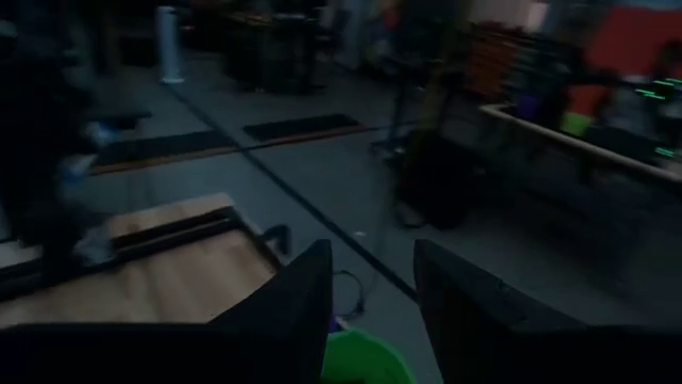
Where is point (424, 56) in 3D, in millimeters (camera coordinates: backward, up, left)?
(-2792, 1112, -646)

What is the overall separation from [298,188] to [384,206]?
2.249ft

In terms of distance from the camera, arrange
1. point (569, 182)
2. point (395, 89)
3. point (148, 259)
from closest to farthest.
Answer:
1. point (148, 259)
2. point (569, 182)
3. point (395, 89)

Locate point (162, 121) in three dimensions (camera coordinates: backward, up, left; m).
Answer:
(-3.477, 0.736, 1.826)

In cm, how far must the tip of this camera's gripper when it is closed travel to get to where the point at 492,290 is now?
4.3

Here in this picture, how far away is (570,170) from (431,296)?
3.778 metres

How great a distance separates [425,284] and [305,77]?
5.314 meters

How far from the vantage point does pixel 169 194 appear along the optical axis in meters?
2.417

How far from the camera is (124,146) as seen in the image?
2.907m

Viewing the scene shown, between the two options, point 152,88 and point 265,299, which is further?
point 152,88

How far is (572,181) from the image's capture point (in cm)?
306.5

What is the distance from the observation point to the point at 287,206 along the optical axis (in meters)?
2.525

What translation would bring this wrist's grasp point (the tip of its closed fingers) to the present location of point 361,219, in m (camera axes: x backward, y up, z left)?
(-2.425, -0.161, -0.116)

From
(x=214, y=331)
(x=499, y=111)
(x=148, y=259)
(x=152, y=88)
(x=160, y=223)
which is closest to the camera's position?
(x=214, y=331)

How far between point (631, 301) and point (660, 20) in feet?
8.016

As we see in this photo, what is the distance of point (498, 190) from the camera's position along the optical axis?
2762 millimetres

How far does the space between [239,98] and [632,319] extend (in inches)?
169.85

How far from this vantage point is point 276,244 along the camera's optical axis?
34.44 inches

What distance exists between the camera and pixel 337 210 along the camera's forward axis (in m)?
2.569

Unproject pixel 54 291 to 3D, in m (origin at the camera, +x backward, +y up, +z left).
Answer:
(-0.658, -0.186, 0.553)

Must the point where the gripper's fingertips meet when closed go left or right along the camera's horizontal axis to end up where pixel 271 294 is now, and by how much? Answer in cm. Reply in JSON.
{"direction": "left", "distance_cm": 2.5}

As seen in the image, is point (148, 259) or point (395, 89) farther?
point (395, 89)

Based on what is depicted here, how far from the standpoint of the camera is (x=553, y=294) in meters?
2.106

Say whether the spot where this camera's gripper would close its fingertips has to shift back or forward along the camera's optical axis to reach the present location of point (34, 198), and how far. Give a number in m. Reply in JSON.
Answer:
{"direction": "forward", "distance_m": 0.484}

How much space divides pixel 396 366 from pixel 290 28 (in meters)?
5.002

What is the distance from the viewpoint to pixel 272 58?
4921mm

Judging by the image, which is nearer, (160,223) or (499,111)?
(160,223)
